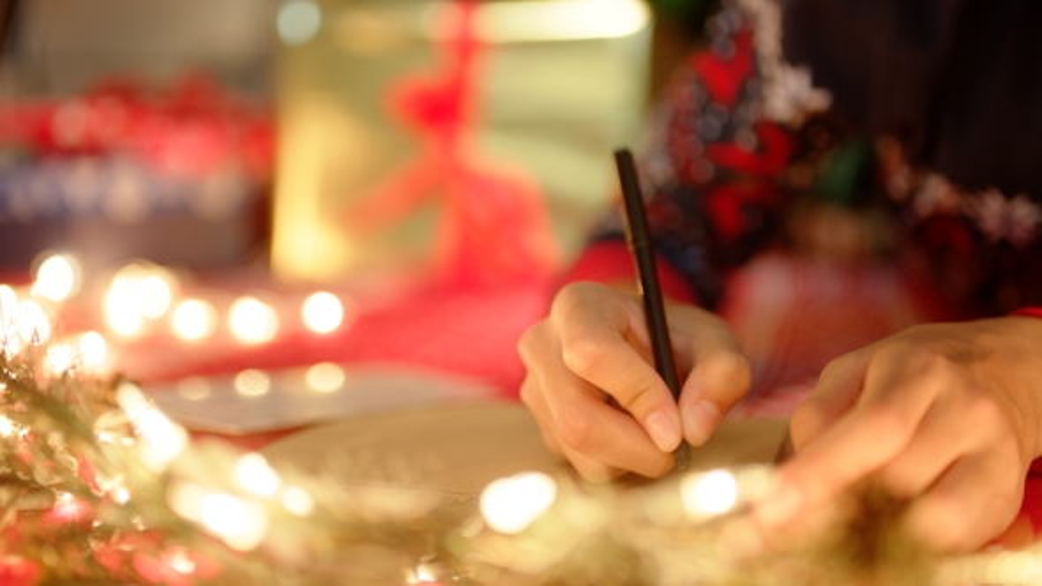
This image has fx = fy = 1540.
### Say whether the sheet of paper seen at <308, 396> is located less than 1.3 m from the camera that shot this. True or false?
True

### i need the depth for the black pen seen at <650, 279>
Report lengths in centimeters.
Approximately 60.4 cm.

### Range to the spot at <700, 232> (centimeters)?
Around 91.9 cm.

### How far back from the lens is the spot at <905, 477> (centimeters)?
Estimated at 48.6 cm.

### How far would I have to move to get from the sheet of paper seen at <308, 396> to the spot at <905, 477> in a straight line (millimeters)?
Around 368 mm.

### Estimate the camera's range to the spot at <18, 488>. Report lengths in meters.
That's 0.488 m.

